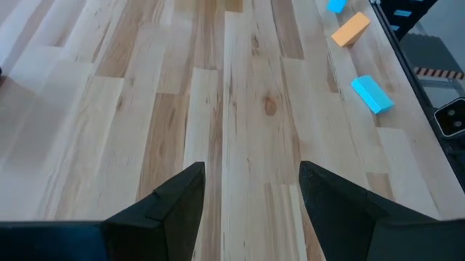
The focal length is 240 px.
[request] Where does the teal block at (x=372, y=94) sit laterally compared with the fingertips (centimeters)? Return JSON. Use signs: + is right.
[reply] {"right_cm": 19.5}
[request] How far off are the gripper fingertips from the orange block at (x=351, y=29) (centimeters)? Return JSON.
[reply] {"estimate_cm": 40.7}
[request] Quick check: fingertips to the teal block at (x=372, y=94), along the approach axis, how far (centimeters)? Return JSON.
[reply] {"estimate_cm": 25.1}
